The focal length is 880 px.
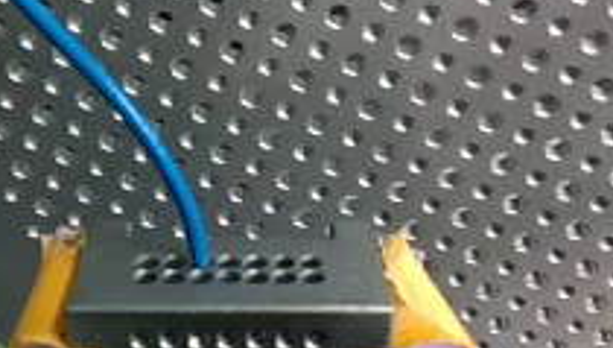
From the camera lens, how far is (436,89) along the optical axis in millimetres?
332

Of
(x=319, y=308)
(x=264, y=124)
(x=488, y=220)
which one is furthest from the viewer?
(x=488, y=220)

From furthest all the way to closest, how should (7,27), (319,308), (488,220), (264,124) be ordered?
(488,220) → (264,124) → (7,27) → (319,308)

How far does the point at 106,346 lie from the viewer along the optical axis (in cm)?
10.9

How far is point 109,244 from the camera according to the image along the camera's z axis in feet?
0.396

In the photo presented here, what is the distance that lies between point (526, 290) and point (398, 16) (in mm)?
138

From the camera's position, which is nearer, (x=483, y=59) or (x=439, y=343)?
(x=439, y=343)

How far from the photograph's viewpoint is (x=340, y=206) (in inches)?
14.32

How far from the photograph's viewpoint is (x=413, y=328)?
11.6 centimetres

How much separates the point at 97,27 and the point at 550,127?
0.172 metres

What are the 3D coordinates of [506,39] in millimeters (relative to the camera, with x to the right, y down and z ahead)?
(71, -48, 324)

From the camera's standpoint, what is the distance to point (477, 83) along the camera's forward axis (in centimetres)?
33.2

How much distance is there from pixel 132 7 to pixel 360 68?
3.42 inches

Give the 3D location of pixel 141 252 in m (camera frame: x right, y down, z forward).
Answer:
(-0.023, 0.011, 0.119)

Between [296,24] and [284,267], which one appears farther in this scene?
[296,24]

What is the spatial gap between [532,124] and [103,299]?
10.17 inches

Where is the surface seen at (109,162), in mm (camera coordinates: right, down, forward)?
(-79, -5, 348)

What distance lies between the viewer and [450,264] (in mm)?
376

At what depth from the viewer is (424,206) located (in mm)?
363

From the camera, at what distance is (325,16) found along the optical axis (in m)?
0.315

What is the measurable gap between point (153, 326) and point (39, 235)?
10.92 inches

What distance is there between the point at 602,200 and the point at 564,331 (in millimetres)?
67
